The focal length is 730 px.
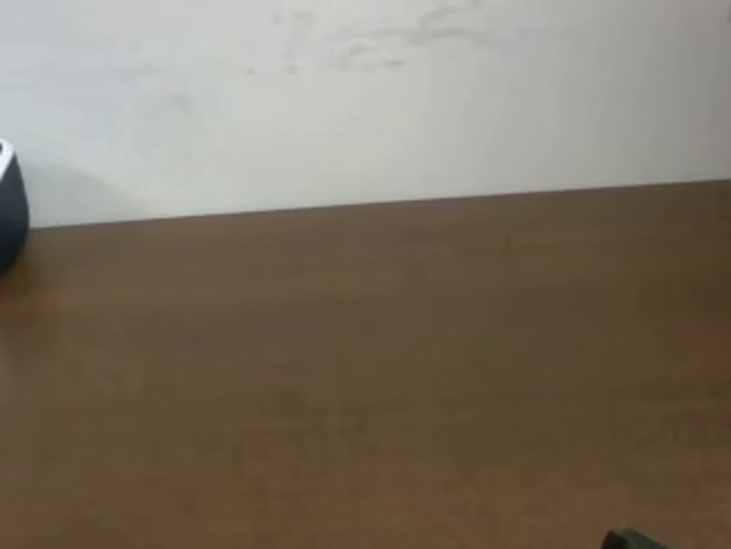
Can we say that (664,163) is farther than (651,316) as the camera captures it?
Yes

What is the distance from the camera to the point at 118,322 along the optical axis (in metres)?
0.470

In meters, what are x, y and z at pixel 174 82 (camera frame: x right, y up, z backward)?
(-0.153, 0.153, -0.568)

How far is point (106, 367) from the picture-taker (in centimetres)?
42.2

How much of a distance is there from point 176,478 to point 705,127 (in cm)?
51.1

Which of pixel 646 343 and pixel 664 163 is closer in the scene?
pixel 646 343

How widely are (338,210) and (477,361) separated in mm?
239

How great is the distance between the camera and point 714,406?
1.297ft

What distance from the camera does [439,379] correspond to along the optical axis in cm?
41.4

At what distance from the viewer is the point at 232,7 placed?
54.9 cm

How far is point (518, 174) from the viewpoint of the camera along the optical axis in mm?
639

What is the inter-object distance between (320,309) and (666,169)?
338 millimetres

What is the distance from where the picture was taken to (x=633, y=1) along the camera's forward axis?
23.00 inches

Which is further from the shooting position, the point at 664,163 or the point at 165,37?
the point at 664,163

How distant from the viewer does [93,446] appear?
1.180ft

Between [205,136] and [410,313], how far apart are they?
0.791 ft

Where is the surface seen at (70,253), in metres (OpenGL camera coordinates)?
(-0.239, 0.018, -0.563)

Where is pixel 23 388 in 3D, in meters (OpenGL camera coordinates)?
(-0.203, -0.068, -0.405)

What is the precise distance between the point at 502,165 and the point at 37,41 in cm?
38.9

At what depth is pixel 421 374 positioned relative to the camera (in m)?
0.419

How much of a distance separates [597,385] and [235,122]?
1.124 ft

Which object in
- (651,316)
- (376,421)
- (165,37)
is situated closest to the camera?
(376,421)

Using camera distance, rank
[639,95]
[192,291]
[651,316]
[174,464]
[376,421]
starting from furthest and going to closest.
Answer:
[639,95] > [192,291] > [651,316] > [376,421] > [174,464]
